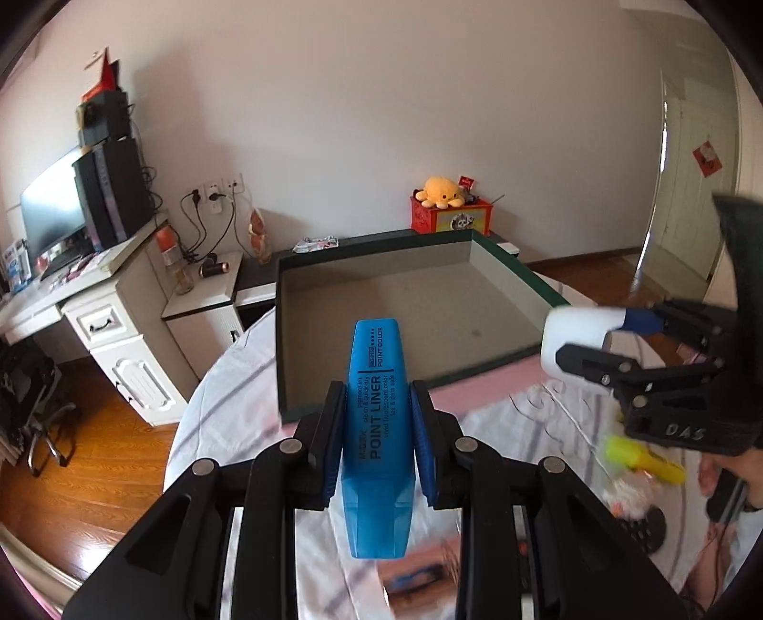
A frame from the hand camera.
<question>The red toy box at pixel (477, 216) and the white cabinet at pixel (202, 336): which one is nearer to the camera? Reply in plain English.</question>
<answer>I'd say the white cabinet.</answer>
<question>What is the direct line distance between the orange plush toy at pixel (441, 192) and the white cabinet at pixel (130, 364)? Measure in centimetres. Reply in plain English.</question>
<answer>The distance is about 137.5cm.</answer>
